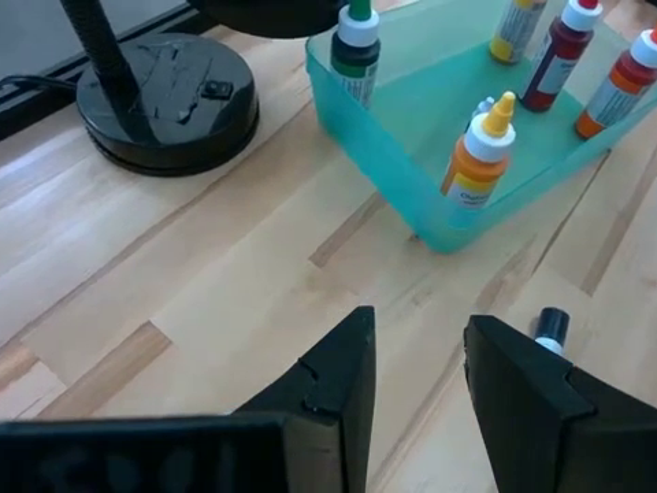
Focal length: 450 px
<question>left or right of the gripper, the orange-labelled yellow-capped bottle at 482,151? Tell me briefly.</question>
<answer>Hmm, right.</answer>
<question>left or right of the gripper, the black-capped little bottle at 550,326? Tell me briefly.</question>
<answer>Hmm, right.</answer>
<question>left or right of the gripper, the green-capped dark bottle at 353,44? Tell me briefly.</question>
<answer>Hmm, left.</answer>
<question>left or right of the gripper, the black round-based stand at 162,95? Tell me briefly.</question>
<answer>Hmm, left.</answer>
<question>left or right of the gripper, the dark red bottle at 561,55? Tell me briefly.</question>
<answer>Hmm, right.</answer>
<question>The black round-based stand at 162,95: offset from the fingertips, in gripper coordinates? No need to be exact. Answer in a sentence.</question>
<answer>Go 17 cm to the left, 5 cm up and 24 cm forward.</answer>
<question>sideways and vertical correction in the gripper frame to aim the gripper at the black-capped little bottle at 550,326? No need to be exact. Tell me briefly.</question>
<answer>Go 10 cm to the right and 9 cm down.</answer>
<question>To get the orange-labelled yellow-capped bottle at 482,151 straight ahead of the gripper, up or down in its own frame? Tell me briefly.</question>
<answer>Move up.</answer>
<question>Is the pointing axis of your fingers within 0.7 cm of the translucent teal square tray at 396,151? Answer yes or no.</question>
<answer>No</answer>
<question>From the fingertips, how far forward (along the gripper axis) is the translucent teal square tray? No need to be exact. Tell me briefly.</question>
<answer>Close to 19 cm.</answer>
